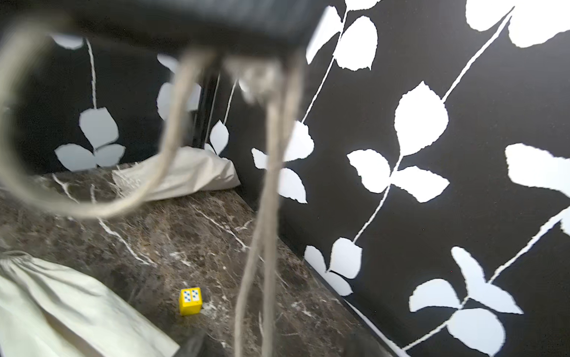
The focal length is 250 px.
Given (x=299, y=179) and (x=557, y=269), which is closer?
(x=557, y=269)

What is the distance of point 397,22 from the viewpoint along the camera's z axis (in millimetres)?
426

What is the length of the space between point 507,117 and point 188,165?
1.794 ft

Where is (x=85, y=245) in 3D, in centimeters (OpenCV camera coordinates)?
(-34.2, 10.7, 39.9)

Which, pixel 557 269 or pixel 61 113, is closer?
pixel 557 269

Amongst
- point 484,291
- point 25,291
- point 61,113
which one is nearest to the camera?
point 25,291

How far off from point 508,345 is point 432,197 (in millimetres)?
246

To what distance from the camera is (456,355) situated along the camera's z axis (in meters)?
0.441

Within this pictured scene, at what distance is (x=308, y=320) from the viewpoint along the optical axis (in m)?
0.459

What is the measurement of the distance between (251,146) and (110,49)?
0.351 metres

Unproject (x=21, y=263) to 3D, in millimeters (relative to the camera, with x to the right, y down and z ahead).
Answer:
(-274, 82, 236)

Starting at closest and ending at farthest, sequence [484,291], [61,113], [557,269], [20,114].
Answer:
[557,269] → [484,291] → [20,114] → [61,113]

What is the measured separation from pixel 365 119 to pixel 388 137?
0.168ft

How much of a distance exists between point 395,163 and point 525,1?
0.772 feet

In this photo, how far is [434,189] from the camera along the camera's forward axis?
0.428 metres

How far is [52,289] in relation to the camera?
228 mm

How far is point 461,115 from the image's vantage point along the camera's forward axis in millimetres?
393

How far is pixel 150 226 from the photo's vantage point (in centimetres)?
47.9

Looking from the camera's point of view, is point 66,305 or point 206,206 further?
point 206,206

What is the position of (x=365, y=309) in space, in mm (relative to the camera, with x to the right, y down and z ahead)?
(177, 272, 541)

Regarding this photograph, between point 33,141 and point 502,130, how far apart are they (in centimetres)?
81.7

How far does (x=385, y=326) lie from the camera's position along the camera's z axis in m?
0.518

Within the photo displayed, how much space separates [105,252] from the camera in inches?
15.83
